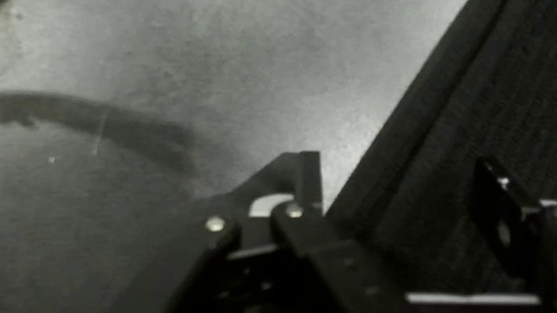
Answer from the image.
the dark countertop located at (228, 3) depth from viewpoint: 17.3 cm.
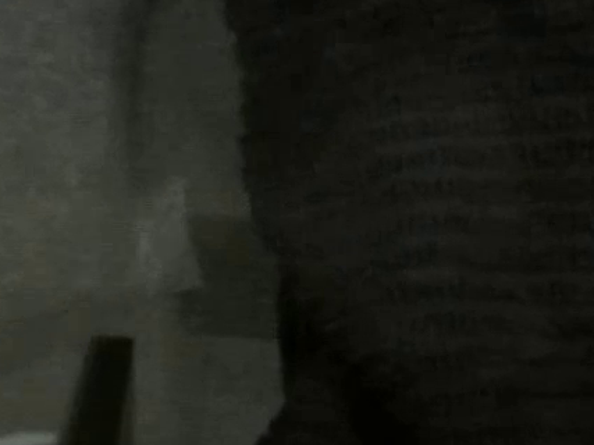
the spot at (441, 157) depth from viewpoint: 17.7 cm.
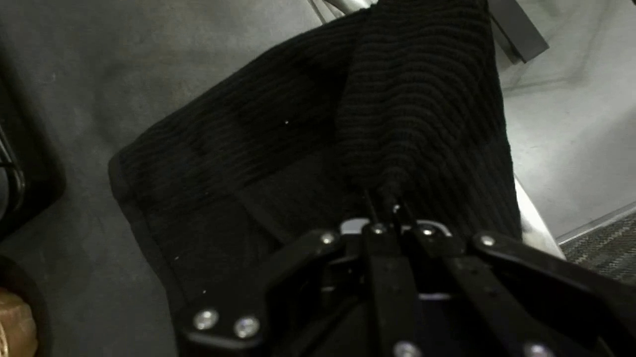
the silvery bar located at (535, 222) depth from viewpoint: 30.9 cm.
